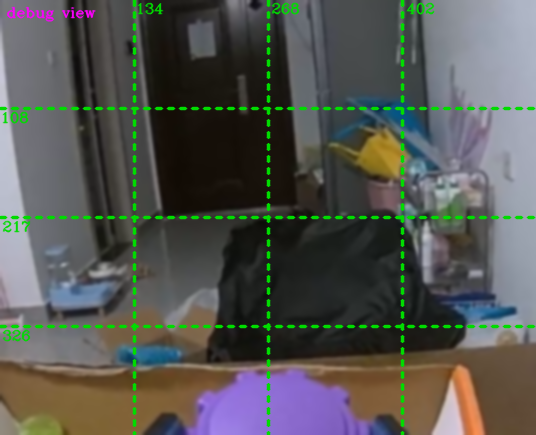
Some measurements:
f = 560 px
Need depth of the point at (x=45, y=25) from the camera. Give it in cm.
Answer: 288
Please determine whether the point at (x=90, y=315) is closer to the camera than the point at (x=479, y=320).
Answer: nope
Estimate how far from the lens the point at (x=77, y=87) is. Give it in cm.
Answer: 343
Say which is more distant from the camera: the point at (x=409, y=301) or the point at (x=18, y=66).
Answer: point at (x=18, y=66)
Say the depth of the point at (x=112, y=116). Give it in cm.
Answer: 391
